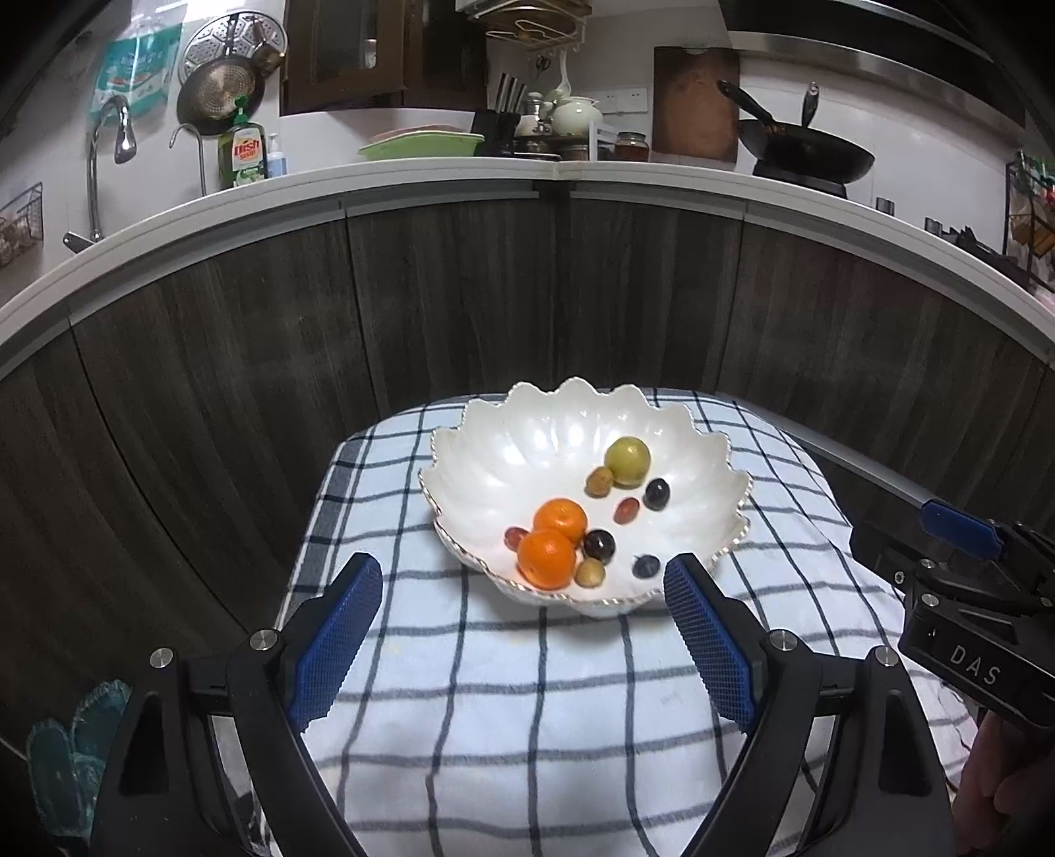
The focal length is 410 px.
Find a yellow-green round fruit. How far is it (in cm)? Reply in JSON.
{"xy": [628, 456], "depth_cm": 37.6}
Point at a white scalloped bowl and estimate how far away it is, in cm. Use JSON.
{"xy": [525, 450], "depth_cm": 42.5}
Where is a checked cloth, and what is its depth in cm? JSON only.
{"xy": [488, 724], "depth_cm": 21.4}
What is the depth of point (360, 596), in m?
0.10
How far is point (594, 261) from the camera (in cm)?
71.3
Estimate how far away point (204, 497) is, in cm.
43.4
